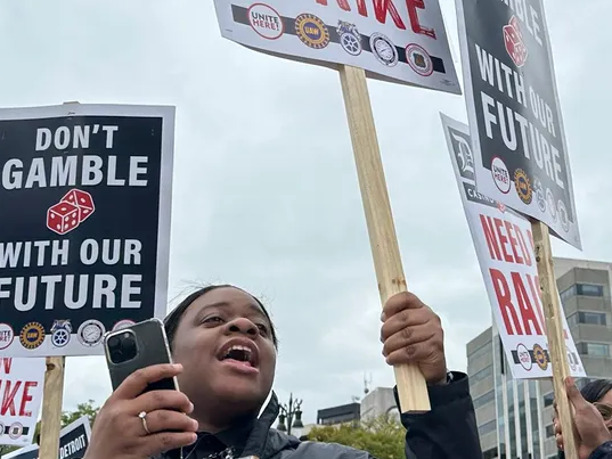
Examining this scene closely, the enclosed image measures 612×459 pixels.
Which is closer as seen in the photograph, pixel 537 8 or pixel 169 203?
pixel 537 8

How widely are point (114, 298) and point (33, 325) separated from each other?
391mm

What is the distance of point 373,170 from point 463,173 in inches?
154

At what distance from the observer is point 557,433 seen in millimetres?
3107

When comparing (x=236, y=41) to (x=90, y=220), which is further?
(x=90, y=220)

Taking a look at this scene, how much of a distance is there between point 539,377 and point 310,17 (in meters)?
3.35

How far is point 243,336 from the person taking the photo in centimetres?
274

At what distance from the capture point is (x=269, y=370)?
109 inches

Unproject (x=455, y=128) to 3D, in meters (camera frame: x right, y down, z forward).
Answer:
(0.97, -0.66, 6.66)

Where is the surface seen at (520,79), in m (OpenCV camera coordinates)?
(0.75, -0.53, 3.58)

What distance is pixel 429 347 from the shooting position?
2.25 meters

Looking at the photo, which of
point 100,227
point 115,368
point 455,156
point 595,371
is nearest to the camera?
point 115,368

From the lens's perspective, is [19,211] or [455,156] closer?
[19,211]

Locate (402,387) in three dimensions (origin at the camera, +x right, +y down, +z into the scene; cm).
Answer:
(22, 35, 229)

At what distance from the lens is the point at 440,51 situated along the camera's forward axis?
321 cm

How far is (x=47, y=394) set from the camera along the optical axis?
470cm

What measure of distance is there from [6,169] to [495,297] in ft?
7.98

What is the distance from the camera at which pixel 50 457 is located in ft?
14.2

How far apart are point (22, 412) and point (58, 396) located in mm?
3476

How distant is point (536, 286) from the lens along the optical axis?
20.7ft

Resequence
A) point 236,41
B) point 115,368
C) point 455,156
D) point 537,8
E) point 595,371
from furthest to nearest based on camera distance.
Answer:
1. point 595,371
2. point 455,156
3. point 537,8
4. point 236,41
5. point 115,368

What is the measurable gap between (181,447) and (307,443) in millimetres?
409

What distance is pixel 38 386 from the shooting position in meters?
7.98
